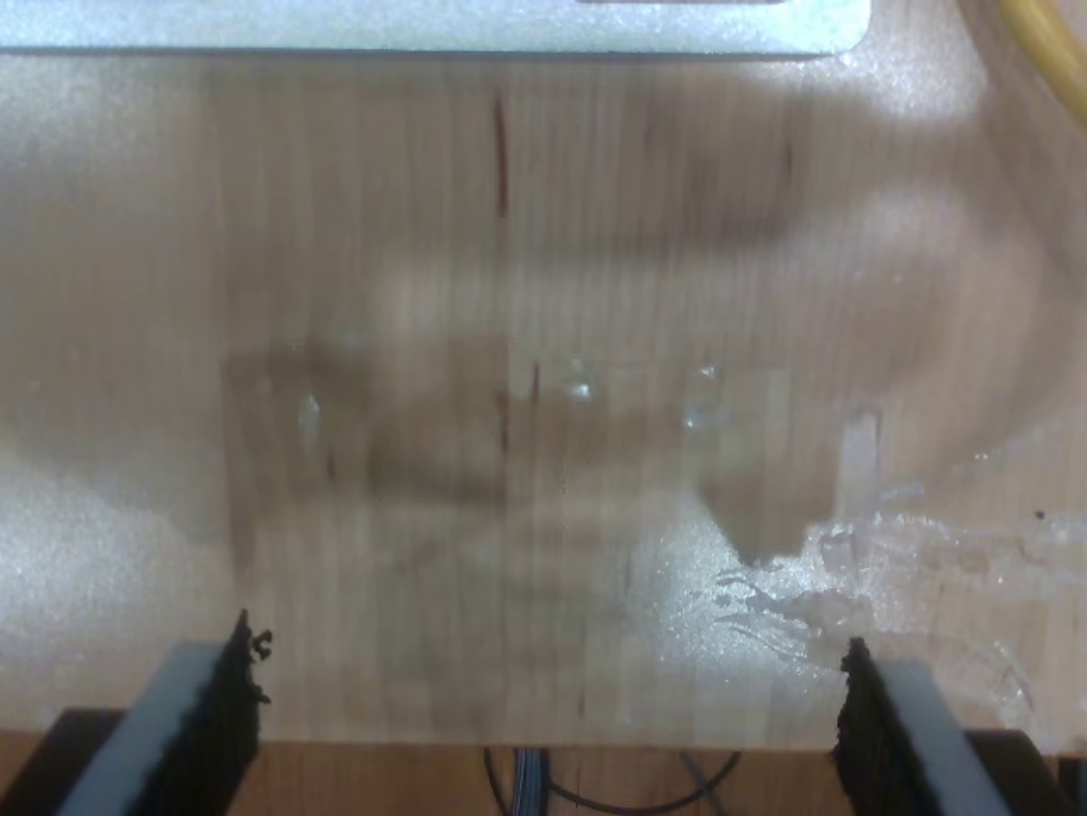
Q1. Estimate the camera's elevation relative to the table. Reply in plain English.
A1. The camera is at 14.8cm.

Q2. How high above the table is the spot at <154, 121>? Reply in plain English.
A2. It's 0.0cm up.

